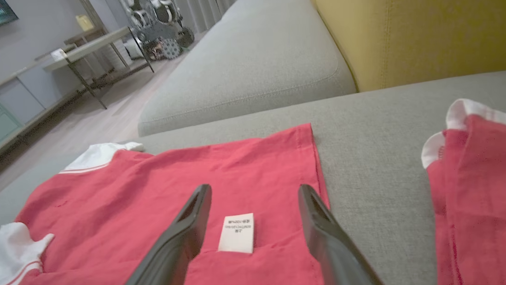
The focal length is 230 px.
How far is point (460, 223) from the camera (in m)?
0.113
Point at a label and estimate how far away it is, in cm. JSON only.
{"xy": [236, 232], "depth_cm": 18.3}
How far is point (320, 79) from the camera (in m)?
0.470
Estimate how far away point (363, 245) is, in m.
0.157
